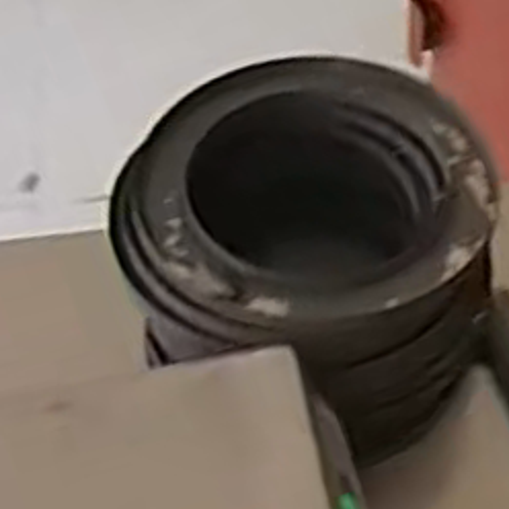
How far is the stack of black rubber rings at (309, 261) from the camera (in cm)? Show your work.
Endpoints: (358, 60), (358, 461)
Actual span: about 21.9 cm
Span in the image = 461 - 60 = 401 px
Focal length: about 1310 px
Depth = focal length * actual span / span in the image = 1310 * 21.9 / 401 = 71.5 cm
